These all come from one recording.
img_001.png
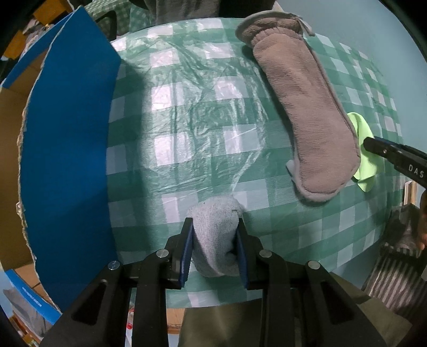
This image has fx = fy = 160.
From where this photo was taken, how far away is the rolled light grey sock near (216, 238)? 97 millimeters
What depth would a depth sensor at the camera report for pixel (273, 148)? 158 millimeters
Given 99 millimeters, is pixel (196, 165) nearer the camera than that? no
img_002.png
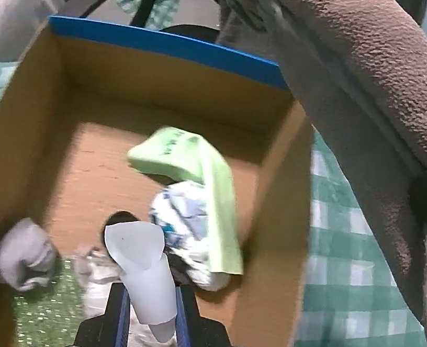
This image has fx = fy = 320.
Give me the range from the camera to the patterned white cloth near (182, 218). 250 millimeters
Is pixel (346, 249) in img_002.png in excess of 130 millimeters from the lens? yes
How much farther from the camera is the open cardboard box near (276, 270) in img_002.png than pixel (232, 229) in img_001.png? 122 millimeters
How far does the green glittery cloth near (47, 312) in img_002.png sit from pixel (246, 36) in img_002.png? 608 millimeters
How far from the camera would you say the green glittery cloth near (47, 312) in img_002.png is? 222 millimeters
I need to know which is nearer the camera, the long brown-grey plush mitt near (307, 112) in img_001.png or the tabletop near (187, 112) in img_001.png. the long brown-grey plush mitt
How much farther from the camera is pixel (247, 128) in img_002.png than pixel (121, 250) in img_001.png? 178 millimeters
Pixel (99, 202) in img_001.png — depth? 137 millimeters
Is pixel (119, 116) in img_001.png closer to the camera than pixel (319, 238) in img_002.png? yes
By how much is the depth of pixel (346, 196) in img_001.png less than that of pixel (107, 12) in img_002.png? 1106 millimeters
